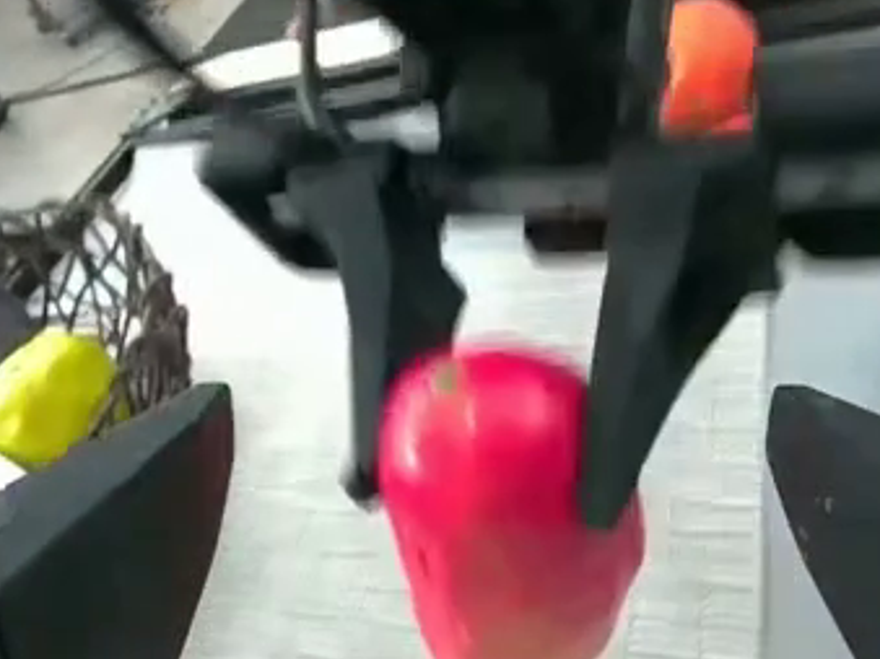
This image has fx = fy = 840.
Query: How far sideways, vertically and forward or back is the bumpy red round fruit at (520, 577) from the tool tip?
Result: 8 millimetres right; 59 millimetres down; 41 millimetres forward
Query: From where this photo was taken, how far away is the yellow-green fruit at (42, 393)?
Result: 413 millimetres
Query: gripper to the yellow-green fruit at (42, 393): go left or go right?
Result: Left
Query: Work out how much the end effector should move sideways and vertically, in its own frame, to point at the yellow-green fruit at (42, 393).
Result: 201 millimetres left; 142 millimetres down
